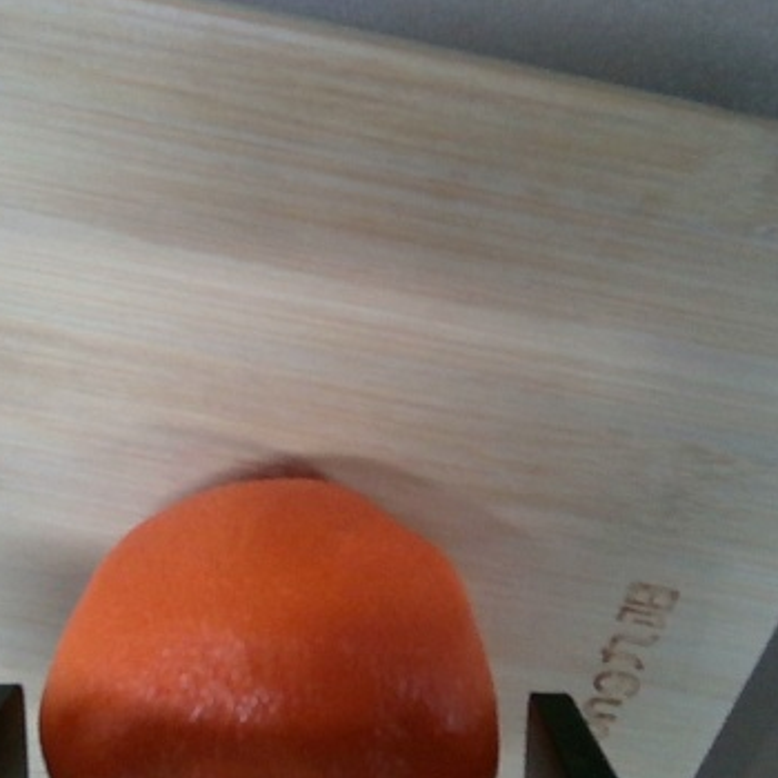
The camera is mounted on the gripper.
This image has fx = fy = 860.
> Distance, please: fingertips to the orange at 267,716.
52 millimetres
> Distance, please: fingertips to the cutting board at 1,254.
102 millimetres
